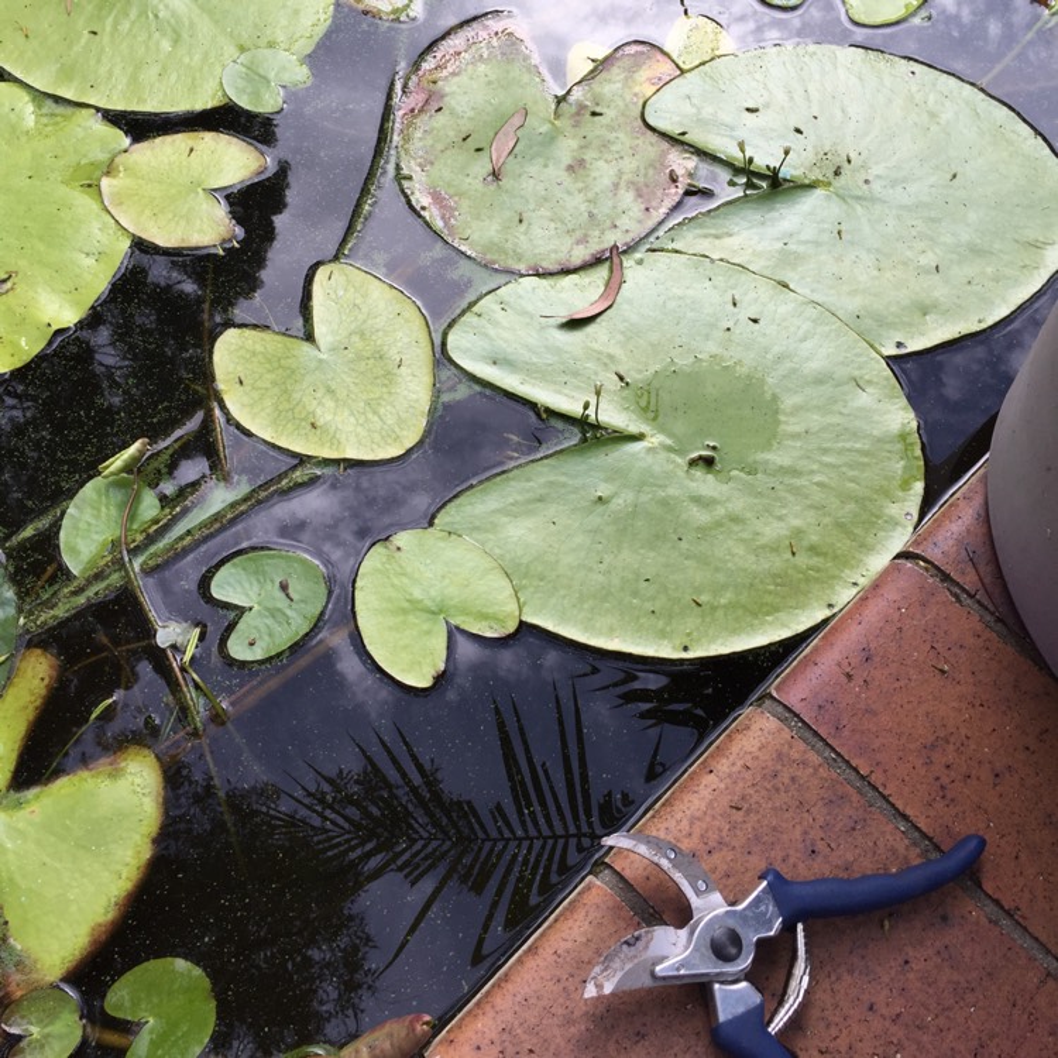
Looking at this photo, what's the depth of the lily pad stem near (371, 172)? (Unit: centimetres) Digits only.
Answer:
94.4
Would you say the blue rubber handle near (868, 885) or the green lily pad near (689, 457) is farther from the camera?
Answer:
green lily pad
What's the camera depth reading for the surface at (126, 347)? (Unit: centimetres) Digits only.
Answer:
89.3
Judging from the image, how far is the blue rubber handle near (868, 885) from the leaf debris on water near (605, 291)? (Unit: centimetres) Digits only.
Answer:
37.5
Does the camera see the surface at (710, 51) from a shorter distance than the surface at (852, 443)?
Answer:
No
Quick one: depth of the leaf debris on water near (605, 291)? (Unit: centimetres) Digits only.
Answer:
87.9
What is the depth value of the surface at (532, 253)? (Unit: centimetres) Digits only.
Answer:
90.2
how far apart the green lily pad near (689, 457) and the lily pad stem near (371, 172)
(Unit: centimetres) Digits only.
Answer:
28.6
